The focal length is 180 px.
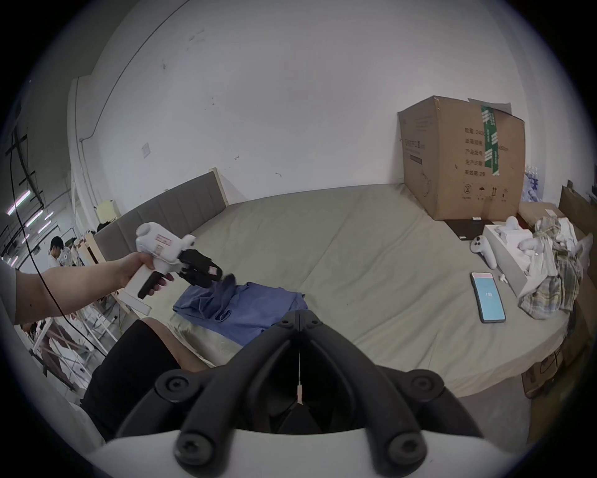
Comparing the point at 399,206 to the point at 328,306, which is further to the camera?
the point at 399,206

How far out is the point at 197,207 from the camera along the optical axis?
122.1cm

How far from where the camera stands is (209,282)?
0.387 metres

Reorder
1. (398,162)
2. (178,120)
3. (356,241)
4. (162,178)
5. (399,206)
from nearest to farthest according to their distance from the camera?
(356,241) → (399,206) → (398,162) → (178,120) → (162,178)

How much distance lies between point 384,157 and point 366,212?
578 mm

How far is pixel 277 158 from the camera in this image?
124.4 centimetres

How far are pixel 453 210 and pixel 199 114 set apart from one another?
1.917 meters

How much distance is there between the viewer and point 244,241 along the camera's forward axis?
785 mm

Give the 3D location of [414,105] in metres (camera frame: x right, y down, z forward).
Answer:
(0.548, -0.630, 0.557)

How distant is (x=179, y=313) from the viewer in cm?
43.6

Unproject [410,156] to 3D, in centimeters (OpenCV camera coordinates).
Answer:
(64.8, -47.4, 81.7)

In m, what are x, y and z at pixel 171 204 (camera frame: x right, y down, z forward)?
(-0.872, -0.240, 1.001)

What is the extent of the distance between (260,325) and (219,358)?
13.6cm

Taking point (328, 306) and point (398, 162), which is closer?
point (328, 306)

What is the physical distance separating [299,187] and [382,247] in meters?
0.937

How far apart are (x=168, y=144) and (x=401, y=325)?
227.1 cm

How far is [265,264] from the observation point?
0.588 meters

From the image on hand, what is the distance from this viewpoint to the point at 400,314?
314mm

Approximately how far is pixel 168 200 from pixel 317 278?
3.689 ft

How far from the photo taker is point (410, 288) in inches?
14.28

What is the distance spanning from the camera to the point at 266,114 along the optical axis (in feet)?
3.533

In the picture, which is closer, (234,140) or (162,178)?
(234,140)

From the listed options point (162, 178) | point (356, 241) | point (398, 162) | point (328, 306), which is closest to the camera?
point (328, 306)
